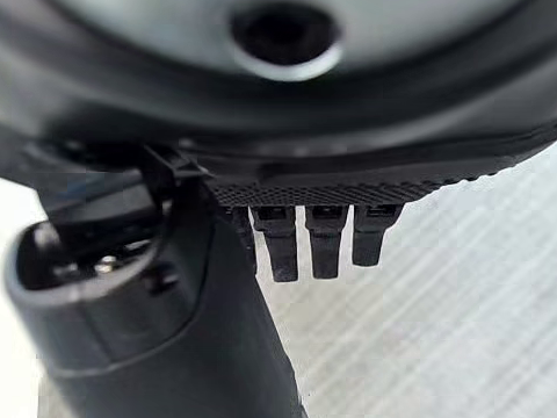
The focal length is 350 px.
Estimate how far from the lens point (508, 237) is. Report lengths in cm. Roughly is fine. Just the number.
66
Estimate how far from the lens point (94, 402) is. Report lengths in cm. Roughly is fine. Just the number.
5
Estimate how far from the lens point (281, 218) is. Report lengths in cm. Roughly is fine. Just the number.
13
